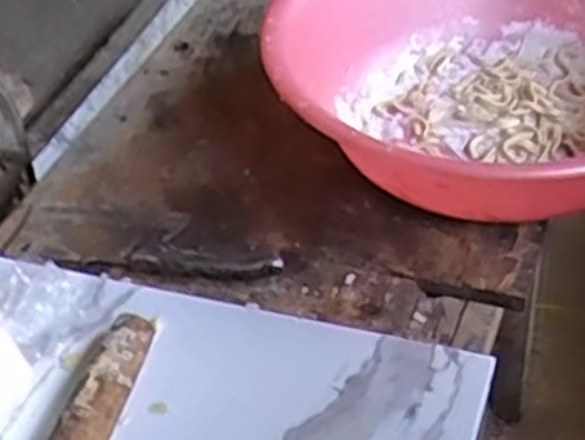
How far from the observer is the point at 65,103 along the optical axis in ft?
7.066

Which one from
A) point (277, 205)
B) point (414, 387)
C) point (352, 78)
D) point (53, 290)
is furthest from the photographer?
point (352, 78)

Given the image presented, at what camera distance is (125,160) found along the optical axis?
0.832 meters

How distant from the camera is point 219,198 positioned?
78.3 centimetres

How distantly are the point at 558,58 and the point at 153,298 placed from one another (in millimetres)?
488

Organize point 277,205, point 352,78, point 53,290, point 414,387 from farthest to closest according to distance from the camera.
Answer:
point 352,78, point 277,205, point 53,290, point 414,387

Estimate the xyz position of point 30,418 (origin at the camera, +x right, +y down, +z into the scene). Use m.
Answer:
(-0.184, 0.140, 0.602)

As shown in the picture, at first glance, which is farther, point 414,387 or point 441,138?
point 441,138

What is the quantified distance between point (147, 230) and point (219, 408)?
0.681 feet

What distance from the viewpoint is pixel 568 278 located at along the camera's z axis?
169.2cm

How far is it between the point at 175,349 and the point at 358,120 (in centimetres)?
31.9

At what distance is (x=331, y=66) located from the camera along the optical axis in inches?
32.62

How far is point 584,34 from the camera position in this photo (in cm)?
86.5

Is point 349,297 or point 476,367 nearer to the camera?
point 476,367

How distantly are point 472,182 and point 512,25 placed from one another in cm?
35.8

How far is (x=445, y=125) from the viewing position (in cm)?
79.8

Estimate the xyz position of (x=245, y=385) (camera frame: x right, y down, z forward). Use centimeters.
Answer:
(-3.4, 11.8, 60.1)

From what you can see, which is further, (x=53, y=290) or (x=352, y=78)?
(x=352, y=78)

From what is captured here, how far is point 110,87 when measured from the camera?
2.165m

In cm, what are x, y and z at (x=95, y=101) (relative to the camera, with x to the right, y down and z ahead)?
(-47.0, -28.3, 211.8)

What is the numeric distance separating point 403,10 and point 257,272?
35.3cm

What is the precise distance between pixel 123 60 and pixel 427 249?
1.753 meters

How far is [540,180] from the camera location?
586 mm
